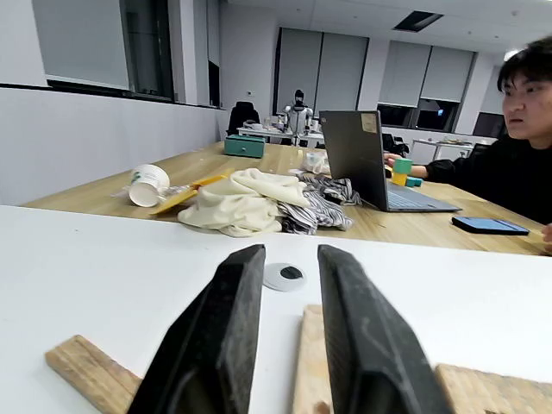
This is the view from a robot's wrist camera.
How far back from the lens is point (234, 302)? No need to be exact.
approx. 0.06 metres
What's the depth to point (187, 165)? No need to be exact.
approx. 0.92 metres
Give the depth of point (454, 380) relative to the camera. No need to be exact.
approx. 0.17 metres
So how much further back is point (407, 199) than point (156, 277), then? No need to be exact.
approx. 0.42 metres
